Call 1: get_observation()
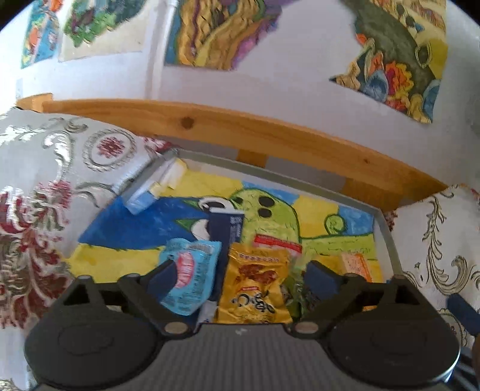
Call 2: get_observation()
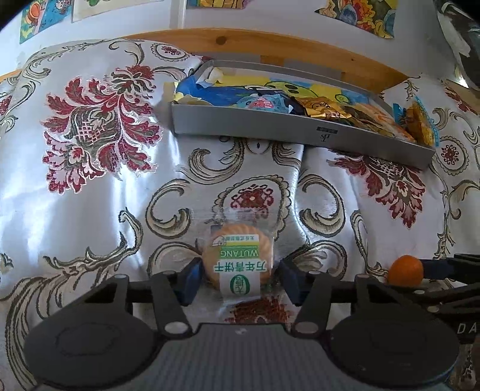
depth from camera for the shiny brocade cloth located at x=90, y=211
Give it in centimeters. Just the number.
14.9
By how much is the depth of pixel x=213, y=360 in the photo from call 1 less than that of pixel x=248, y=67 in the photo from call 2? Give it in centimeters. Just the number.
33.4
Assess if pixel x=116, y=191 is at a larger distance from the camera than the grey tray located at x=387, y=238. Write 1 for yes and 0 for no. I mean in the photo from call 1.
0
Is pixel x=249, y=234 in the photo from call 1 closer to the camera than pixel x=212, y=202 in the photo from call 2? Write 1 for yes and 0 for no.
0
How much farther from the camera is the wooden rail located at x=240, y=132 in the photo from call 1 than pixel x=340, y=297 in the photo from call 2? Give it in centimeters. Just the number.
22.7
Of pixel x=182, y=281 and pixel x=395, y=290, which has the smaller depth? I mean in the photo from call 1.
pixel x=395, y=290
